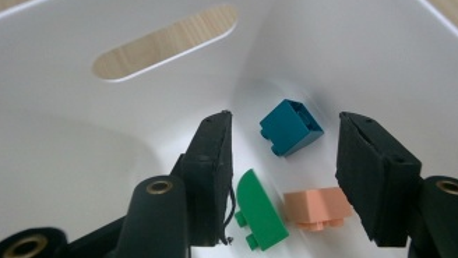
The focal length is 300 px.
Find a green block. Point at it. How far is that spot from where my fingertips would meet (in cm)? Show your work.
Where the fingertips would meet: at (283, 133), depth ~ 11.2 cm
Green block: at (261, 208), depth ~ 20.4 cm
Ahead = object depth - fingertip depth = 20.4 - 11.2 = 9.2 cm
Right of the fingertips ~ -0.7 cm
Down from the fingertips ~ 5.6 cm
Total distance = sqrt(ahead**2 + right**2 + down**2) = sqrt(9.2**2 + (-0.7)**2 + 5.6**2) = 10.8 cm
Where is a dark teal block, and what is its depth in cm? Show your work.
Pixel: (292, 129)
Edge pixels: (268, 140), (309, 113)
Span in the image = sqrt((309 - 268)**2 + (140 - 113)**2) = 49 px
Physical span ~ 3.7 cm
Distance = focal length * physical span / span in the image = 300 * 3.7 / 49 = 22.7 cm
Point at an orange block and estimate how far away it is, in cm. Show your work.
Pixel: (316, 208)
Edge pixels: (314, 188), (320, 228)
Span in the image = sqrt((320 - 314)**2 + (228 - 188)**2) = 40 px
Physical span ~ 2.5 cm
Distance = focal length * physical span / span in the image = 300 * 2.5 / 40 = 18.8 cm
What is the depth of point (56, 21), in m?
0.125
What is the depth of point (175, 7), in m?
0.149
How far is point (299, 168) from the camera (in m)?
0.234
